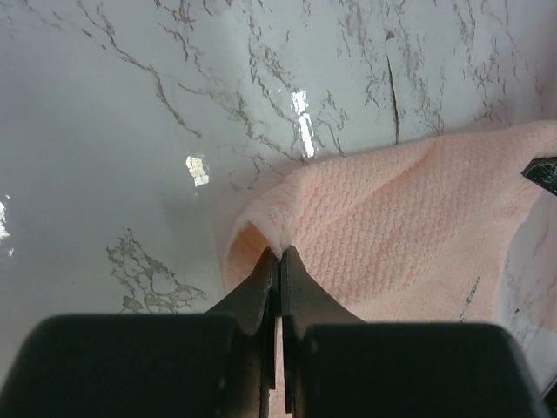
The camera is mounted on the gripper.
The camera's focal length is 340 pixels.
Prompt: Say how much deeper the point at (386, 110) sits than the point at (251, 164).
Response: Roughly 0.036 meters.

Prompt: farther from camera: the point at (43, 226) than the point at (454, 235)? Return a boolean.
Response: False

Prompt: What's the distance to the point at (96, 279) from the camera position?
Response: Roughly 0.127 meters.

